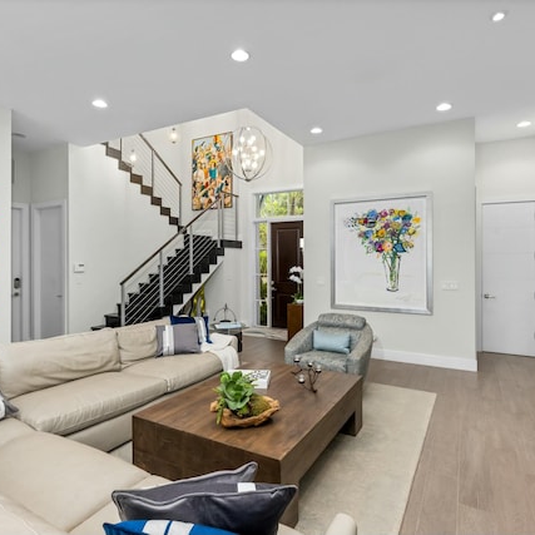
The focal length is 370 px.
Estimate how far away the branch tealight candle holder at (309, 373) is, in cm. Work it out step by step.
Endpoints: (312, 360), (312, 392)
Actual size ≈ 23.6 cm
Apparent size = 392 - 360 = 32 px
Depth = focal length · actual size / apparent size = 370 · 23.6 / 32 = 272.9 cm
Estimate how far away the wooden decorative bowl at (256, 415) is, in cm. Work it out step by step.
Endpoints: (211, 413), (279, 404)
Actual size ≈ 38.0 cm
Apparent size = √((279 - 211)² + (413 - 404)²) = 69 px
Depth = focal length · actual size / apparent size = 370 · 38.0 / 69 = 203.8 cm
